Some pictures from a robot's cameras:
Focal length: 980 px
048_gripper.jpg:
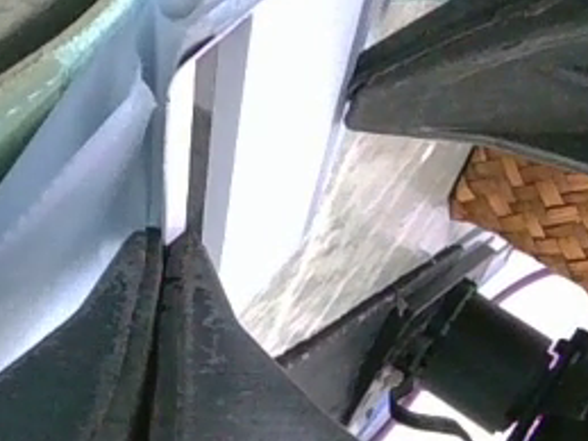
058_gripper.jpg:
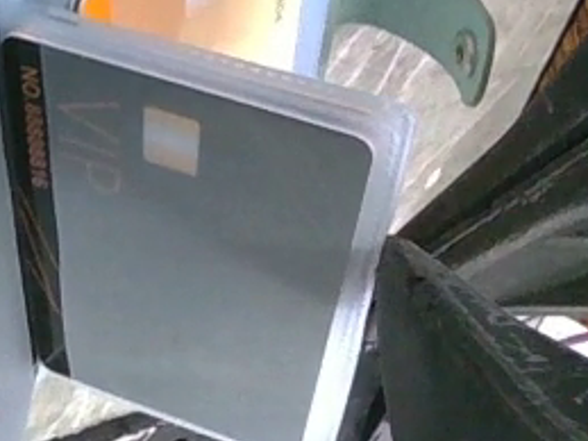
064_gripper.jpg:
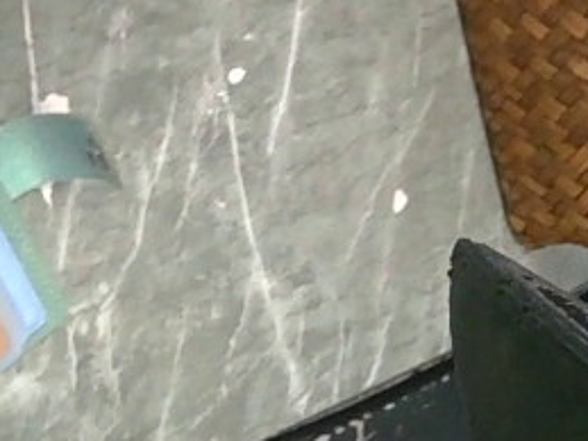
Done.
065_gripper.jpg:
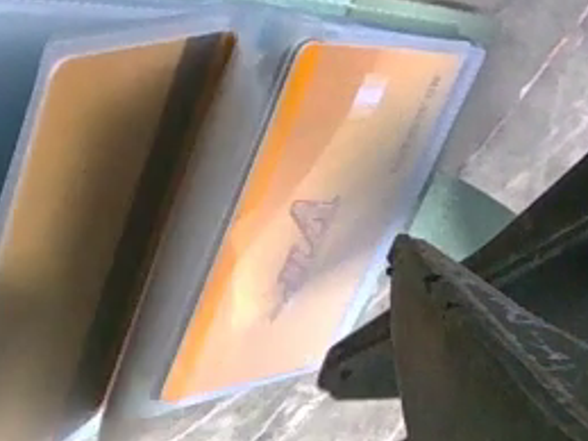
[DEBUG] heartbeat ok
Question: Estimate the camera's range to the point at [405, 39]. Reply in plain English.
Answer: Close to 8.0 inches.

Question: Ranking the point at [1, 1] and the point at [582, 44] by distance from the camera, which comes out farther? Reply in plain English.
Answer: The point at [582, 44] is farther.

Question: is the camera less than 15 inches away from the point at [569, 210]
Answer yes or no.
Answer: yes

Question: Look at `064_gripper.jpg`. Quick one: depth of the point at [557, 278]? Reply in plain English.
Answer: Roughly 20.6 inches from the viewpoint.

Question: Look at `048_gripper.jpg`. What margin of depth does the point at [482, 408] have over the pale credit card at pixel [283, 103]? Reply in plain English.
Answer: It's 14.8 inches deeper.

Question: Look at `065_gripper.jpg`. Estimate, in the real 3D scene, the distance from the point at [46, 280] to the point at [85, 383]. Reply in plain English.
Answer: My estimate is 1.4 inches.

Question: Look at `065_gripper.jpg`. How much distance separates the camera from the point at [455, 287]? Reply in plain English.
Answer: I'd estimate 4.8 inches.

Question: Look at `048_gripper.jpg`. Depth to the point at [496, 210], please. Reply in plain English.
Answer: Maybe 17.0 inches.

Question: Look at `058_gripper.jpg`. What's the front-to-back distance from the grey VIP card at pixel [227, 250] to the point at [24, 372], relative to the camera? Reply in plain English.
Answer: 1.2 inches behind.

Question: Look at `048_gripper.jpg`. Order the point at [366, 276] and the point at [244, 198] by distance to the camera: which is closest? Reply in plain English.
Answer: The point at [244, 198], it seems.

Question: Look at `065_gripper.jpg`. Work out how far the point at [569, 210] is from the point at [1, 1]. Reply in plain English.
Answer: Around 4.3 inches, point to point.

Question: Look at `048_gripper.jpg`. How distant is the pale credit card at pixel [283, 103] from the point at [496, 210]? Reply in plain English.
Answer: Estimated: 11.2 inches.

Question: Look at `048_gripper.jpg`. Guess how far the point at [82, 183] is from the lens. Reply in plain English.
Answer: Somewhere near 4.9 inches.

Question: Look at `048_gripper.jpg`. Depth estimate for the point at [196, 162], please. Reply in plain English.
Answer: The point at [196, 162] sits about 5.7 inches away.

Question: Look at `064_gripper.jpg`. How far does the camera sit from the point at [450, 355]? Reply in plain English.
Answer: About 18.3 inches.

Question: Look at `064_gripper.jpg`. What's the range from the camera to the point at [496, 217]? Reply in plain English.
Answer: Looks like 18.8 inches.

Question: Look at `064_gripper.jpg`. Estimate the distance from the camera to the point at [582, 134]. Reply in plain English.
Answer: The depth is 17.1 inches.

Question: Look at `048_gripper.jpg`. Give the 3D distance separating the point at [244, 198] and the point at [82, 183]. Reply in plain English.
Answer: ~2.0 inches

